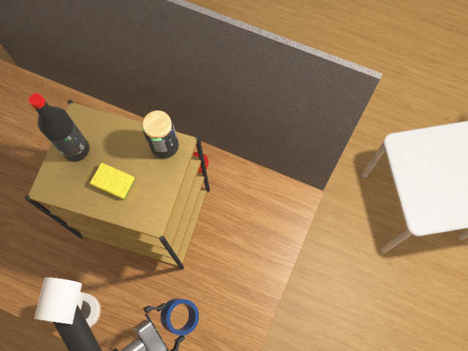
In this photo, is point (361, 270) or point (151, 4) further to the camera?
point (361, 270)

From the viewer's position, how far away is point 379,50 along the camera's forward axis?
282.7 centimetres

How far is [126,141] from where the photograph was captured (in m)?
1.454

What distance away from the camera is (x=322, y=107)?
1767mm

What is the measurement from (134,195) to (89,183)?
5.13 inches

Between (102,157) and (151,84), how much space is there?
83.8 centimetres

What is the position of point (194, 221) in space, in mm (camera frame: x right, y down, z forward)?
(-140, 166, 1871)

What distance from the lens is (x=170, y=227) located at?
1.538 metres

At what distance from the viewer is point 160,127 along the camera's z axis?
1.300 metres

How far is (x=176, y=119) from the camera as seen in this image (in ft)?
8.073

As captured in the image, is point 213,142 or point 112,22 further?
point 213,142

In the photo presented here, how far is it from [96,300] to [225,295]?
439 millimetres

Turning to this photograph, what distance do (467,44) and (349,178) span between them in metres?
1.031

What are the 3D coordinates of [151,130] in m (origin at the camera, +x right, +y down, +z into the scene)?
(-0.204, -0.112, 1.298)

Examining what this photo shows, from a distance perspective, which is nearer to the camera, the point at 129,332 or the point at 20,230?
the point at 129,332

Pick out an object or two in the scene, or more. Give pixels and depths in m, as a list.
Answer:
- bottle [60,129]: 1.257 m
- sponge [112,180]: 1.390 m

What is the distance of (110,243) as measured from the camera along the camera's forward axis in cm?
185.0

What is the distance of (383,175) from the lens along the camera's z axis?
2.599m
